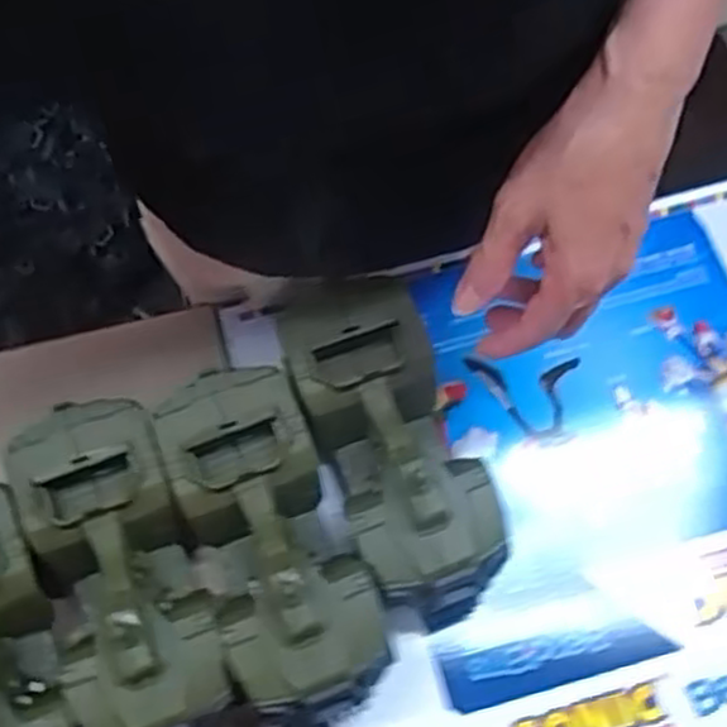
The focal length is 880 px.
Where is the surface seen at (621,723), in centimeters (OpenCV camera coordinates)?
(13.9, 19.4, 47.9)

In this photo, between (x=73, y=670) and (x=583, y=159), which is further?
(x=73, y=670)

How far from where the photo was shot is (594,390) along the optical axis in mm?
551

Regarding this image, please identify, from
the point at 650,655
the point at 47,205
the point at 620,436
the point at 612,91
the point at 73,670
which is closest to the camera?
the point at 612,91

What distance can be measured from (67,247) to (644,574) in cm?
84.6

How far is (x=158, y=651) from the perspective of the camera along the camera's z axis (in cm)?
42.6

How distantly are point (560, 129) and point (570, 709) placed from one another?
1.020ft

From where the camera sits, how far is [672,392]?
55.1 centimetres

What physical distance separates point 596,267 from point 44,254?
890mm

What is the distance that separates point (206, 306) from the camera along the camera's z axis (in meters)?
0.572

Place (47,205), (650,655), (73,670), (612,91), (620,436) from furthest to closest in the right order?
(47,205) → (620,436) → (650,655) → (73,670) → (612,91)

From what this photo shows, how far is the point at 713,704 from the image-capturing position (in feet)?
1.583

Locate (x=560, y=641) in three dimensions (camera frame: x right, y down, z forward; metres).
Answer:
(0.111, 0.156, 0.499)

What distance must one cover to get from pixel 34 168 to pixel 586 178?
94.6 centimetres

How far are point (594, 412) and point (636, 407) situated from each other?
0.088ft

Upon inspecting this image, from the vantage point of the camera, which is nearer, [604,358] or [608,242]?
[608,242]

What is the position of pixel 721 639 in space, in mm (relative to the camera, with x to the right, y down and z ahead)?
(198, 153, 495)

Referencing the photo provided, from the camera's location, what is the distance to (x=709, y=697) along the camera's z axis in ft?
1.586

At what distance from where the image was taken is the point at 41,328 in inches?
42.47

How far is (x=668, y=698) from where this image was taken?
0.484 m

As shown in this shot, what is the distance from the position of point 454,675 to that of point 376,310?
0.684 feet

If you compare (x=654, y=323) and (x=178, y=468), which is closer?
(x=178, y=468)

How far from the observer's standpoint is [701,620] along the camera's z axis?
50.0 cm
